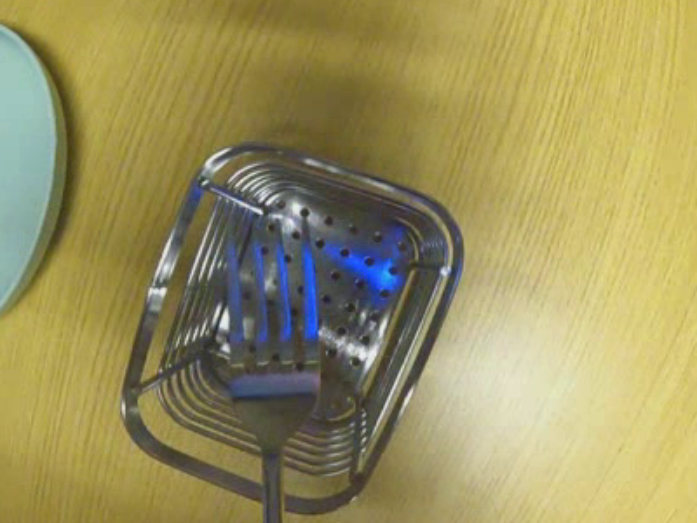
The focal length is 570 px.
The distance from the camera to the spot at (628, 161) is 24 cm.
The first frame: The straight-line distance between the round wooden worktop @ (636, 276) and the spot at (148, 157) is 23 cm.
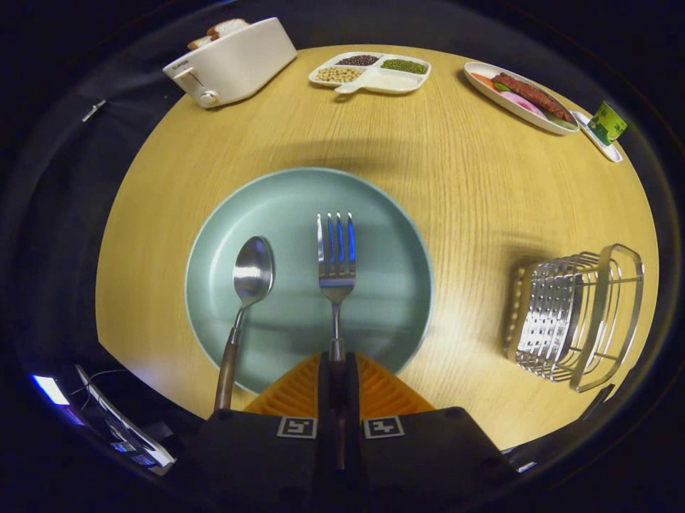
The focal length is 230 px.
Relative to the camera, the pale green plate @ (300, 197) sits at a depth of 19 cm.
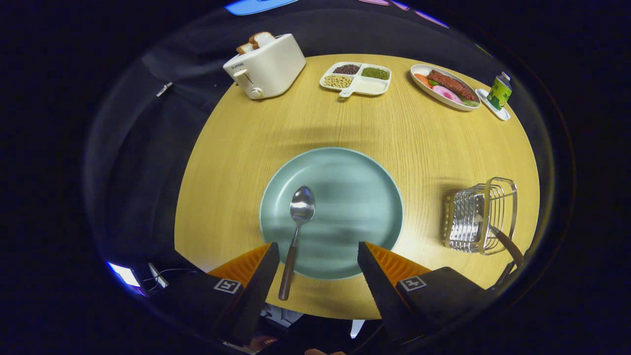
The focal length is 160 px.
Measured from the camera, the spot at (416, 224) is 20 cm away.
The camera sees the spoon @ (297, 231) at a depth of 23 cm.
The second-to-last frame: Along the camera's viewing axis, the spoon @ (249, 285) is 18 cm out.
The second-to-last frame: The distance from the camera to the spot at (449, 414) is 6 cm.
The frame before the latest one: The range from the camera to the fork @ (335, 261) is 17 cm.
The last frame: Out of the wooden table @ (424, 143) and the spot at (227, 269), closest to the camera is the spot at (227, 269).
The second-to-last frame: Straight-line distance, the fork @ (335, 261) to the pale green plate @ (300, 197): 7 cm.
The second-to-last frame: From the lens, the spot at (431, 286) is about 14 cm away.
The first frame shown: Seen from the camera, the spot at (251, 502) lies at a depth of 24 cm.
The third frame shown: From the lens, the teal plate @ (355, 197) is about 23 cm away.
